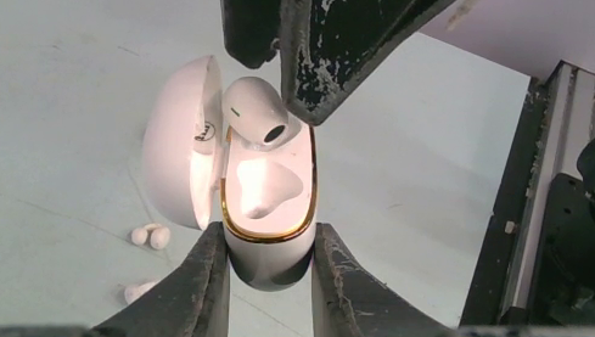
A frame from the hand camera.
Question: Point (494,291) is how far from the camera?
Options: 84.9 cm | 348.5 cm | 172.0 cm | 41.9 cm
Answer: 41.9 cm

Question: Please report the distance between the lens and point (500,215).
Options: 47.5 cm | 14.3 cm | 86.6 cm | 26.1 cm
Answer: 47.5 cm

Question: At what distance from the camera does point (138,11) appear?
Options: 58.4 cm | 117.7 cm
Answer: 58.4 cm

